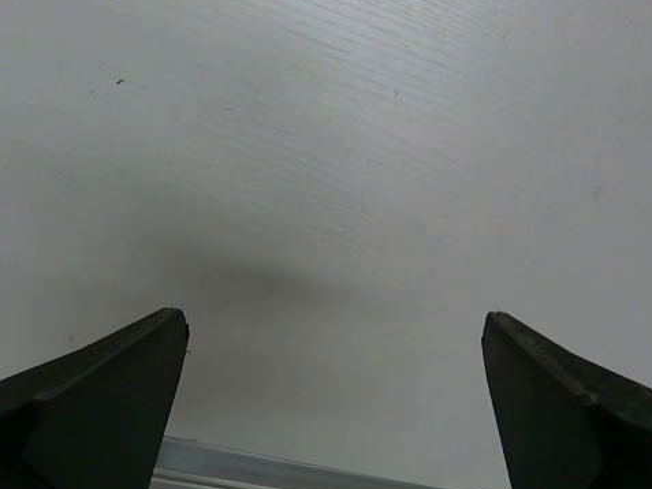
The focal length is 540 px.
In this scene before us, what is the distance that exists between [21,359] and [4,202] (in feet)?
0.26

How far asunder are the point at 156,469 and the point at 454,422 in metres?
0.17

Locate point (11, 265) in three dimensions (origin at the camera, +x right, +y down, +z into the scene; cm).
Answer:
(-14.8, 1.0, 25.7)

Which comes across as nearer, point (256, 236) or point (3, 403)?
point (3, 403)

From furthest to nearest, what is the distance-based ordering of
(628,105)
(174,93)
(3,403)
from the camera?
1. (628,105)
2. (174,93)
3. (3,403)

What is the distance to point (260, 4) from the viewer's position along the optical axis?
0.23 metres

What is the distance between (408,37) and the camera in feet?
0.80

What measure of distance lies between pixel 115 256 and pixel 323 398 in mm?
132

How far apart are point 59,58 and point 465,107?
0.18 metres

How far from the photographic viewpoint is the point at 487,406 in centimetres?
31.1

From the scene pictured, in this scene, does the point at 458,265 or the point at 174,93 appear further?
the point at 458,265

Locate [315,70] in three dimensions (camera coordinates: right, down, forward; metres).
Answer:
(-0.005, -0.078, 0.245)

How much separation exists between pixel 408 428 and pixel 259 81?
208mm

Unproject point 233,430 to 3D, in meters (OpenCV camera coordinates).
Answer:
(-0.052, 0.104, 0.297)

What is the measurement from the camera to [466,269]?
28.2 cm

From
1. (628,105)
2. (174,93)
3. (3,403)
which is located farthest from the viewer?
(628,105)

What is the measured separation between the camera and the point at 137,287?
26.6 cm

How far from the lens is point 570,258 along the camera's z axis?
0.29m

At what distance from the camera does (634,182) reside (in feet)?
0.91

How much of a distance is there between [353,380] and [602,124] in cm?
18.7

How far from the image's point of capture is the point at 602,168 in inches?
10.76

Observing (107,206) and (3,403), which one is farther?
(107,206)

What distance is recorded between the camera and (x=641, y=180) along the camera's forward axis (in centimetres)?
27.8
